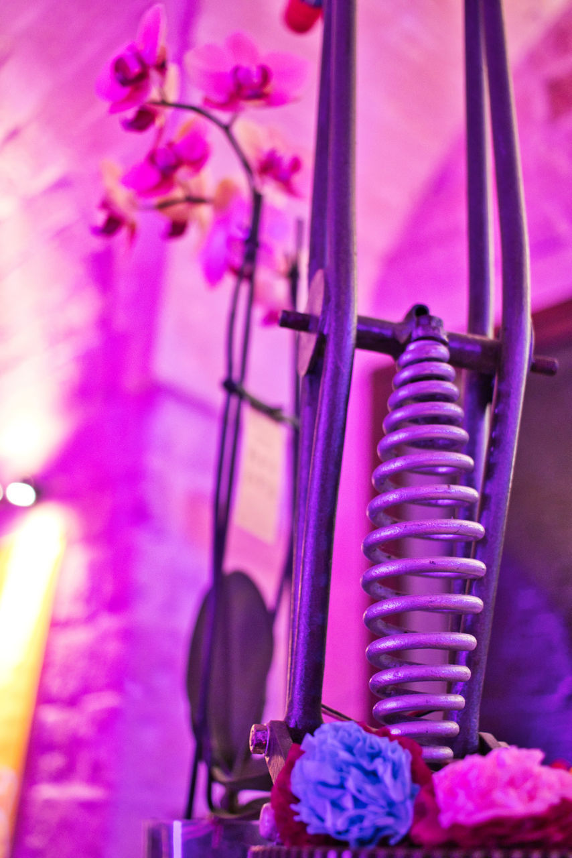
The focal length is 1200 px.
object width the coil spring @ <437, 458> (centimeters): 5.0
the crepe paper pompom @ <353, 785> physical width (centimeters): 5.4
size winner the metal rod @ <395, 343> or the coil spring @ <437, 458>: coil spring
